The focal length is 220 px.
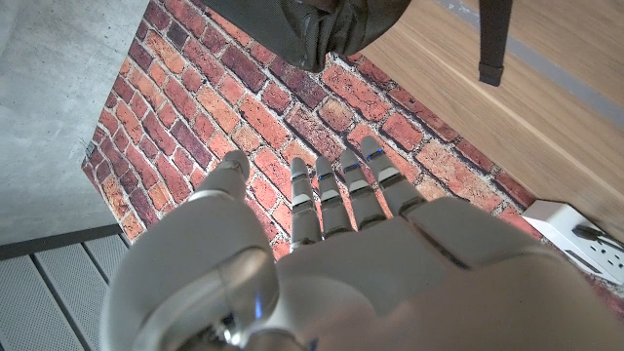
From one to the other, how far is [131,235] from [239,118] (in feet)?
1.705

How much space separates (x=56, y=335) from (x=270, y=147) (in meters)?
1.256

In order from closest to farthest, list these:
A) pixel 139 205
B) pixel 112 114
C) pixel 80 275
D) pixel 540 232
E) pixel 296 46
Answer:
1. pixel 296 46
2. pixel 540 232
3. pixel 139 205
4. pixel 112 114
5. pixel 80 275

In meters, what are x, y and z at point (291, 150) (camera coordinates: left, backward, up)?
(0.043, -0.573, 0.073)

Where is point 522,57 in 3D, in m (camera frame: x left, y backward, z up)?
(-0.237, -0.240, 0.126)

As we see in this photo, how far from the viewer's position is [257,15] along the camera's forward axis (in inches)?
11.92

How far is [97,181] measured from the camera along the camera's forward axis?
828mm

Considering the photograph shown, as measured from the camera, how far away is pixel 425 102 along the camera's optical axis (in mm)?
481

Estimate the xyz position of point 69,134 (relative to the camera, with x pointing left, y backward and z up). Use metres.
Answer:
(1.019, -0.932, 0.184)

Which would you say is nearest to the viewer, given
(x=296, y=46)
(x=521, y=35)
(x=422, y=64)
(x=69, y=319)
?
(x=521, y=35)

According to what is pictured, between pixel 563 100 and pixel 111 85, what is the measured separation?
52.73 inches

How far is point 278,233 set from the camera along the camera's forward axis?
1.944 ft

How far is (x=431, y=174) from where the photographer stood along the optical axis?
486mm

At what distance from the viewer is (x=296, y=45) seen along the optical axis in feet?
1.006

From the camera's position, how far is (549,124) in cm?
28.2

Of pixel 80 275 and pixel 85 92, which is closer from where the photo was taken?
pixel 85 92

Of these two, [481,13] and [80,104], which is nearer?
[481,13]

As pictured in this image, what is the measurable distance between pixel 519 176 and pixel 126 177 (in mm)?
1131

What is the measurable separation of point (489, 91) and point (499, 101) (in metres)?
0.021

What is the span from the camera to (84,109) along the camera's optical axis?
910mm

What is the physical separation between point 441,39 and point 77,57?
3.779ft

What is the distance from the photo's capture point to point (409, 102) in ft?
1.660

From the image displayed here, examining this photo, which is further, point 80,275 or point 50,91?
point 80,275
